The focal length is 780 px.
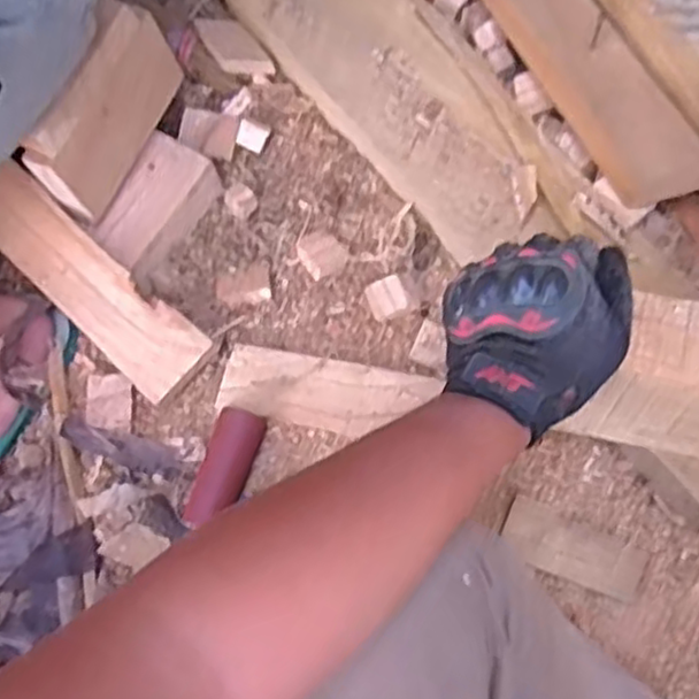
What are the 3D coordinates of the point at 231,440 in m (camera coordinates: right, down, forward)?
(-0.097, 0.079, 0.649)

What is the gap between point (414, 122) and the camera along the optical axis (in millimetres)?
717

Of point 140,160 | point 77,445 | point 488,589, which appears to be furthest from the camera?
point 140,160

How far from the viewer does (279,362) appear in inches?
27.34

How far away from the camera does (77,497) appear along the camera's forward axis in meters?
0.66

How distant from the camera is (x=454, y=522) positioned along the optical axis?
41.3cm

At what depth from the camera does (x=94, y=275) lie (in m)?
0.69

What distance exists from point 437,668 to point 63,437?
1.318ft

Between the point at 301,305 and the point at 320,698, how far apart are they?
38.7cm

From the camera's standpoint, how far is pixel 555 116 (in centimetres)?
71.0

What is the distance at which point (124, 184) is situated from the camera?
0.73 m

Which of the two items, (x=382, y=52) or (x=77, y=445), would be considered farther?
(x=382, y=52)

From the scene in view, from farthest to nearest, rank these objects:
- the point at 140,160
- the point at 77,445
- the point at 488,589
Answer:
the point at 140,160 > the point at 77,445 > the point at 488,589

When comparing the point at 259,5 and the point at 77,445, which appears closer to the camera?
the point at 77,445

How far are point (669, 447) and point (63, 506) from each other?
0.49m

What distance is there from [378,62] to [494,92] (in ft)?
0.35

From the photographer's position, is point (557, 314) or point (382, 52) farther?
point (382, 52)

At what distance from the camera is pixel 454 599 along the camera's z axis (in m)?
0.42

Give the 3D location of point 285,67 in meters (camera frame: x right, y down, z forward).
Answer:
(-0.054, -0.241, 0.763)

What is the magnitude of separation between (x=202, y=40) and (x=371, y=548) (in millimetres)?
583

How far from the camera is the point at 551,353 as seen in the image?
0.45 m

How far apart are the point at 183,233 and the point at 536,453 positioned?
372 mm

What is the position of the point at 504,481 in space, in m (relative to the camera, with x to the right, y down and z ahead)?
(0.128, 0.110, 0.630)
